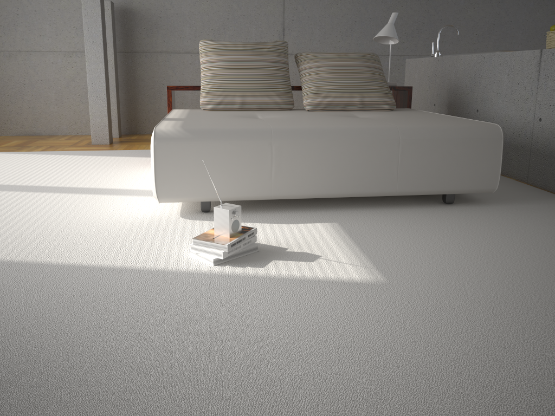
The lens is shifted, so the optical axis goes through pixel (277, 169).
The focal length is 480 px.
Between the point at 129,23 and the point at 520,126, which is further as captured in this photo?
the point at 129,23

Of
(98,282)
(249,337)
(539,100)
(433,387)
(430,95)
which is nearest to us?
(433,387)

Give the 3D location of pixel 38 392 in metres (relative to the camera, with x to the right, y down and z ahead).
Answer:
(-0.63, 0.59, 1.26)

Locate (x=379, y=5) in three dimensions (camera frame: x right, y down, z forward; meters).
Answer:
(1.41, -2.28, 6.66)

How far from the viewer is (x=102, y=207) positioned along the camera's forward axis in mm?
2986

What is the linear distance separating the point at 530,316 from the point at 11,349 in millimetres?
1705

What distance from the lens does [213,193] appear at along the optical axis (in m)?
2.78

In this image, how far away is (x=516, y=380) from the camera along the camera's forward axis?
1.32 metres

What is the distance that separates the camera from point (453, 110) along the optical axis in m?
4.82

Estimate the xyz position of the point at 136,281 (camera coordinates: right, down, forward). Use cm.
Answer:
(-57, 45, 193)

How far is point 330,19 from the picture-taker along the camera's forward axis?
21.7 feet

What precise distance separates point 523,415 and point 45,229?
2318mm

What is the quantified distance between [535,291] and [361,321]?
76 cm

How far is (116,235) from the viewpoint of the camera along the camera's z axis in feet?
8.13

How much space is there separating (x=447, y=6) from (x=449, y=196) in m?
4.66

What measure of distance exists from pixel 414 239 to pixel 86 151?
152 inches

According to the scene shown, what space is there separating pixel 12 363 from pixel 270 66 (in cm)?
313

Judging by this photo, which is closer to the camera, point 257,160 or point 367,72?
point 257,160

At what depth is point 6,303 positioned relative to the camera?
1.74 m

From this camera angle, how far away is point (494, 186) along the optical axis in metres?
3.03

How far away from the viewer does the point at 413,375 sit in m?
1.34

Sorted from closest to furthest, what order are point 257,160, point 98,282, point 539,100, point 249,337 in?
point 249,337, point 98,282, point 257,160, point 539,100
